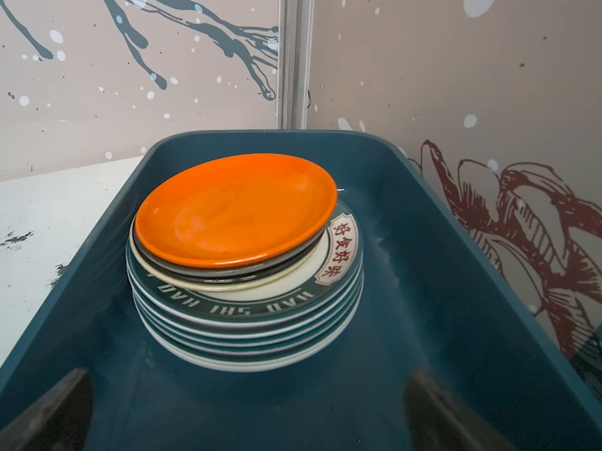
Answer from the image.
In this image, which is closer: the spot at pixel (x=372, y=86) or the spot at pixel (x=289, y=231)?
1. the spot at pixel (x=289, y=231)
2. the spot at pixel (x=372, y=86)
1. the spot at pixel (x=289, y=231)
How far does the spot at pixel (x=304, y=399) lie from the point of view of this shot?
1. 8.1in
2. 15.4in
1. 8.1in
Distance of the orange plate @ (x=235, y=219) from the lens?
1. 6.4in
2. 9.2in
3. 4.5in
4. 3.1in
2. 9.2in
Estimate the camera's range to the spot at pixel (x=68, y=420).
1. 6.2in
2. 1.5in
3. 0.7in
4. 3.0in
4. 3.0in
